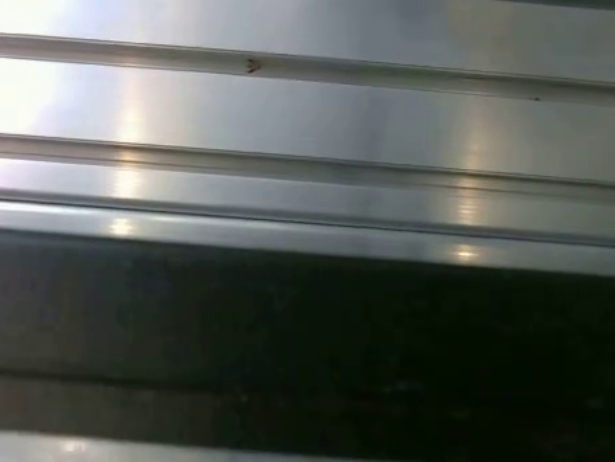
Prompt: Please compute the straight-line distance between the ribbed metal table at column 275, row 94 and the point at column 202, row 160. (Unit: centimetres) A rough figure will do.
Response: 4 cm.

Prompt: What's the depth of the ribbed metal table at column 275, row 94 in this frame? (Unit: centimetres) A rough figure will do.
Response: 21 cm.

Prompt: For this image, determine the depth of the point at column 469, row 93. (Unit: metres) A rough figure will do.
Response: 0.22 m.

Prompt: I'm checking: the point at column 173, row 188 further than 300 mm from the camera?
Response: No.

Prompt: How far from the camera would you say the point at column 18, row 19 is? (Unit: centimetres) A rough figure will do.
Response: 20 cm.

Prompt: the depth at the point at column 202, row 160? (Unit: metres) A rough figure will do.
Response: 0.21 m.

